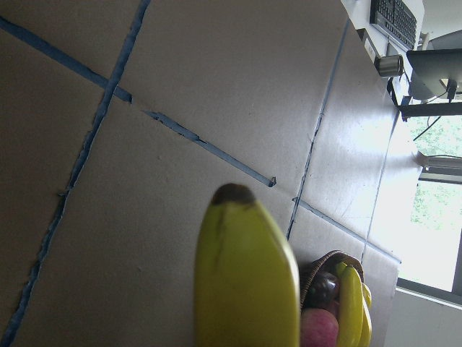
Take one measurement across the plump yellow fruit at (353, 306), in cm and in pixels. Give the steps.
Actual size ≈ 4.4 cm
Opposite edges: (339, 306), (362, 307)
Size in the image = √((362 − 339)² + (307 − 306)²) = 23 px
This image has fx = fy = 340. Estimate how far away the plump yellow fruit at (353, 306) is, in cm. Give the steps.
Distance = focal length × actual size ÷ size in the image = 340 × 4.4 ÷ 23 = 65.0 cm
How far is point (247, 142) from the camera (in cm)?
48.8
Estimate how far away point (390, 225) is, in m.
1.048
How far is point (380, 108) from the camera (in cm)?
88.3
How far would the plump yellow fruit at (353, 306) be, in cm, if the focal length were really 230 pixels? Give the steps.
Distance = focal length × actual size ÷ size in the image = 230 × 4.4 ÷ 23 = 44.0 cm
